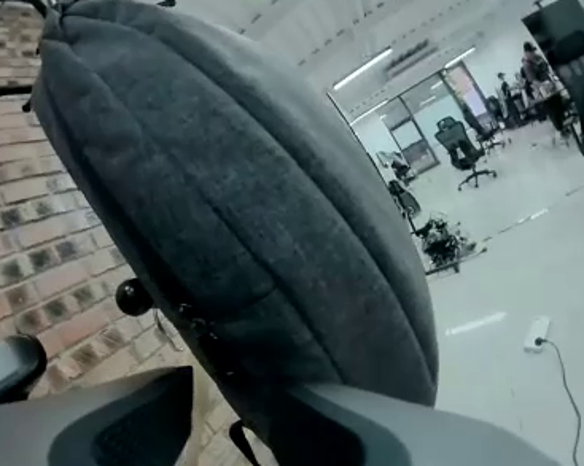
> From where this photo was taken, how far away is pixel (132, 236)? Reply in plain English.
The camera is 3.6 inches from pixel (132, 236).
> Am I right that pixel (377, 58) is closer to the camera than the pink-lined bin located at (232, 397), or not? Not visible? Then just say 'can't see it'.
can't see it
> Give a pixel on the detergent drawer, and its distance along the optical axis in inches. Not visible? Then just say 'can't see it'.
can't see it
